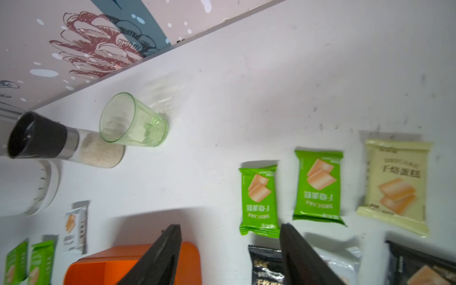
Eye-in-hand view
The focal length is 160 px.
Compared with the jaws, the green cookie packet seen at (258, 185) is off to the right.
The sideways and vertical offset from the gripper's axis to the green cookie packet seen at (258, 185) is 2 inches to the right and 2 inches down.
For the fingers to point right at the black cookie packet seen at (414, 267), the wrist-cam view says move down.
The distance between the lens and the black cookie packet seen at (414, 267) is 6 inches.
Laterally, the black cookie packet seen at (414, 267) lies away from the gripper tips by 7 inches to the right.
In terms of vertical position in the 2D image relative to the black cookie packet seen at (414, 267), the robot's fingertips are further up.
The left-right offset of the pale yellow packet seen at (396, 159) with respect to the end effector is 7 inches to the right.
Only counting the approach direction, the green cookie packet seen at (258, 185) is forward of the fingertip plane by 4 inches.
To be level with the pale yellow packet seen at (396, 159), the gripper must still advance 3 inches.
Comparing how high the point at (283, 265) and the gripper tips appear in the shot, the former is lower.
